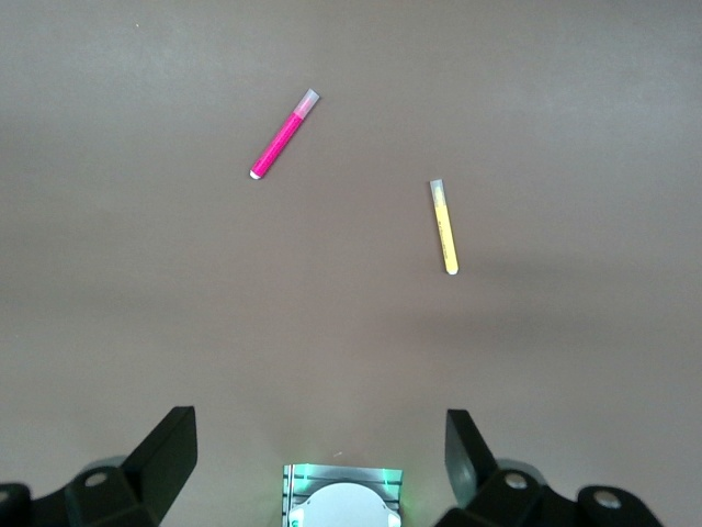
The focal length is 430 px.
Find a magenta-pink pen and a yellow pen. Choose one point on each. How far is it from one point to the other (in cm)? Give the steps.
Magenta-pink pen: pixel (291, 125), depth ≈ 53.7 cm
Yellow pen: pixel (437, 186), depth ≈ 56.4 cm
Offset in the image plane ≈ 20.3 cm
Depth offset = 56.4 − 53.7 = 2.7 cm
Straight-line distance = √(offset in the image plane² + depth offset²) = √(20.3² + 2.7²) = 20.5 cm
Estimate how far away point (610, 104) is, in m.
0.541
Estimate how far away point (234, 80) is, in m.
0.529
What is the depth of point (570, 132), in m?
0.551
